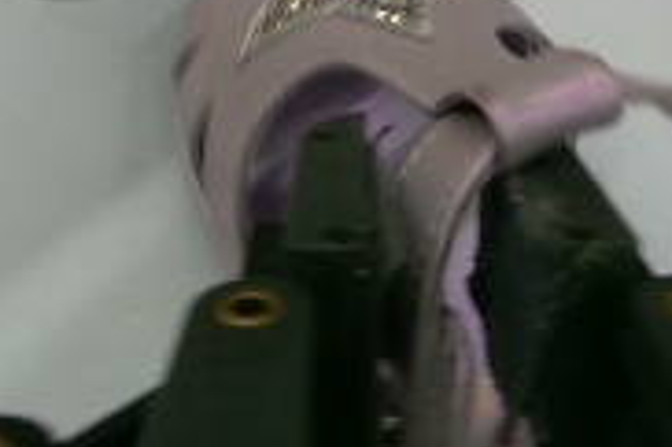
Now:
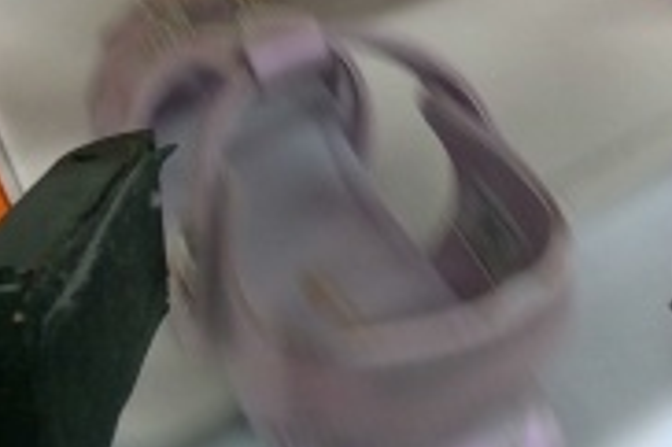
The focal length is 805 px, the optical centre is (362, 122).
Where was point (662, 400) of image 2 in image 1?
out of view
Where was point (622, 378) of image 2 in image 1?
out of view
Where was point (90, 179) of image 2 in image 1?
on the gripper
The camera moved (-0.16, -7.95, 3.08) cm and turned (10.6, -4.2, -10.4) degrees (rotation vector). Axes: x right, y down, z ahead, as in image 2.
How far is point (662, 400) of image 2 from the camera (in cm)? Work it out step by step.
In image 1: out of view, so can't triangulate
Depth ≈ 19.1 cm
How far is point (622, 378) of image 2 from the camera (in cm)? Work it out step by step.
In image 1: out of view, so can't triangulate
Depth ≈ 19.4 cm
